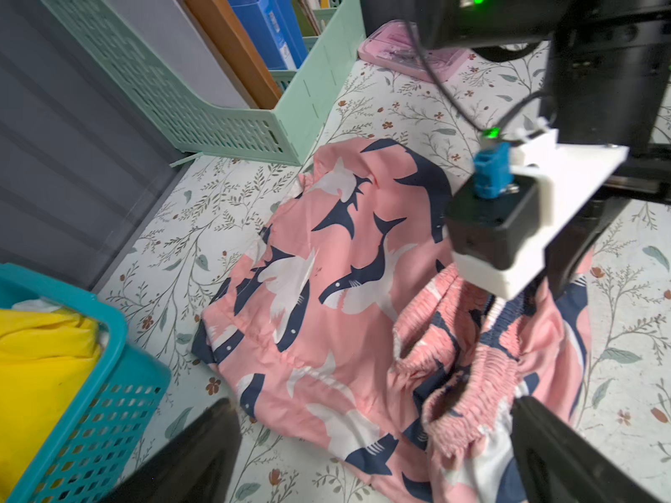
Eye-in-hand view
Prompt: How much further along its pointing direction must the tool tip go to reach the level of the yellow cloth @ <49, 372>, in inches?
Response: Approximately 3.7 in

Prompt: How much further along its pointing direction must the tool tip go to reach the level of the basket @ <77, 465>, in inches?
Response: Approximately 2.6 in

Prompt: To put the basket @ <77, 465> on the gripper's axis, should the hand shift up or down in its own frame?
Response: Down

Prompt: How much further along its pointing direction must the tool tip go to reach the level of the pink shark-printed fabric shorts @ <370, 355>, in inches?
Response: Approximately 5.4 in

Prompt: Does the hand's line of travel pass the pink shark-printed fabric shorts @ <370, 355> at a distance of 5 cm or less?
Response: No

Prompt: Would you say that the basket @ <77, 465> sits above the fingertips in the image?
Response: No

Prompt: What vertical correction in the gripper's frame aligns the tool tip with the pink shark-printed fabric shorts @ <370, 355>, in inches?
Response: 4.7 in down

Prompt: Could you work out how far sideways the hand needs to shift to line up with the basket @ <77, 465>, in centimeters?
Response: 23.6 cm to the left

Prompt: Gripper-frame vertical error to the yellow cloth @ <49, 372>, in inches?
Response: 3.6 in down

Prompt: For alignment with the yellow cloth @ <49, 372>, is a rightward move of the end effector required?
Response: No

